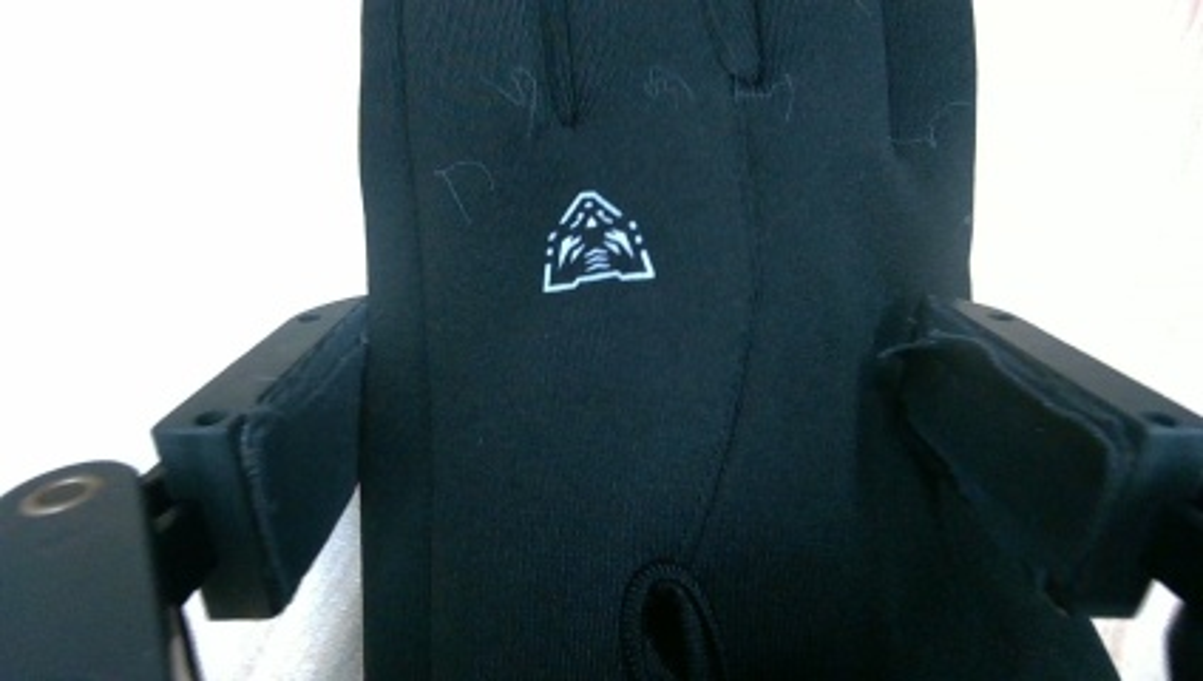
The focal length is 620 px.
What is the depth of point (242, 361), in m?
0.081
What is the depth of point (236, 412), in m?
0.069
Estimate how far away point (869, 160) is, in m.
0.107
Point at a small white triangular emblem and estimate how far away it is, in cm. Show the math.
Position in the image: (597, 248)
Opposite edges: (548, 244), (641, 231)
Span in pixels = √((641 - 548)² + (244 - 231)²) = 94 px
Real span ≈ 1.5 cm
Distance from the camera = focal length · real span / span in pixels = 620 · 1.5 / 94 = 9.9 cm
